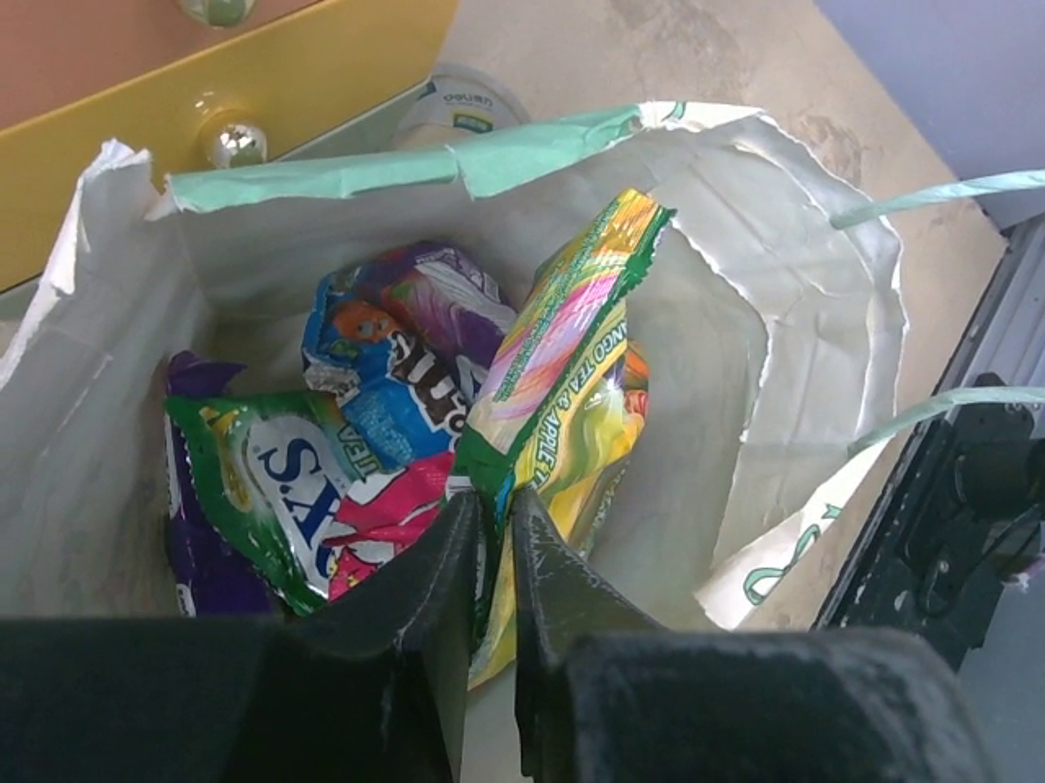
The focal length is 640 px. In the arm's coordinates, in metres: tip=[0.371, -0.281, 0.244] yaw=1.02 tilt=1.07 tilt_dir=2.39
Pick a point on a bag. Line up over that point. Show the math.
Bag: pixel (768, 310)
Going straight down, the gripper lands at: (495, 503)
Gap right in the image ≈ 0.083 m
Gap up in the image ≈ 0.057 m
Image right, in the arm's axes = (cos(yaw), sin(yaw)) = (cos(1.02), sin(1.02)) = (0.523, 0.852)
Image up, in the arm's axes = (-sin(yaw), cos(yaw)) = (-0.852, 0.523)
Move = gap right * image right + gap up * image up = 0.083 * (0.523, 0.852) + 0.057 * (-0.852, 0.523) = (-0.005, 0.101) m
Target = tip + move = (0.371, -0.281) + (-0.005, 0.101) = (0.366, -0.180) m
Length of the move = sqrt((-0.005)^2 + 0.101^2) = 0.101 m
Lined up before the move (within 0.02 m)? 0.101 >= 0.02, so no
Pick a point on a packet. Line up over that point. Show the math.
Packet: pixel (557, 416)
Going straight down, the gripper lands at: (495, 503)
Gap right in the image ≈ 0.013 m
Gap up in the image ≈ 0.021 m
Image right, in the arm's axes = (cos(yaw), sin(yaw)) = (cos(1.02), sin(1.02)) = (0.523, 0.852)
Image up, in the arm's axes = (-sin(yaw), cos(yaw)) = (-0.852, 0.523)
Move = gap right * image right + gap up * image up = 0.013 * (0.523, 0.852) + 0.021 * (-0.852, 0.523) = (-0.011, 0.022) m
Target = tip + move = (0.371, -0.281) + (-0.011, 0.022) = (0.360, -0.259) m
Length of the move = sqrt((-0.011)^2 + 0.022^2) = 0.025 m
Lined up before the move (within 0.02 m)? 0.025 >= 0.02, so no
